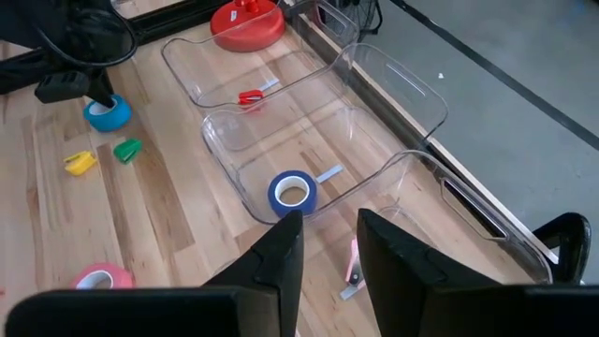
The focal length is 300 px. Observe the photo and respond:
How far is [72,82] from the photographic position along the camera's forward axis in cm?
37.2

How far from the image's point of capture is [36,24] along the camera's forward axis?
12.85 inches

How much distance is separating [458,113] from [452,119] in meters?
0.054

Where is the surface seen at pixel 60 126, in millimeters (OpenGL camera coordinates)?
(-412, 70, -502)

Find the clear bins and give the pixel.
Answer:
[282,140]

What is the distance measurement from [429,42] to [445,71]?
0.935ft

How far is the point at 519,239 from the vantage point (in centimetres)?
34.9

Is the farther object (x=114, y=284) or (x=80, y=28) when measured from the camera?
(x=80, y=28)

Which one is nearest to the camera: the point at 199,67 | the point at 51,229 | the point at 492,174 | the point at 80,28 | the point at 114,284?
the point at 114,284

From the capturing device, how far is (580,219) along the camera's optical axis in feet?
1.096

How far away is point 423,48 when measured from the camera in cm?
189.9

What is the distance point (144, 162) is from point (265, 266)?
456 mm

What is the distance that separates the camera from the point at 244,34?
1.888 ft

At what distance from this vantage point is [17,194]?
0.435 m

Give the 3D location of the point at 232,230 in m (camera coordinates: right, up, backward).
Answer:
(-0.094, -0.080, -0.390)

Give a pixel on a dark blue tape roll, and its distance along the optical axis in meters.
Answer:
[292,191], 0.397 meters

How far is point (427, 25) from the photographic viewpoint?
202.0 cm

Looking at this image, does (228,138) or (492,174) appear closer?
(228,138)

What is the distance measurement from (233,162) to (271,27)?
300 mm
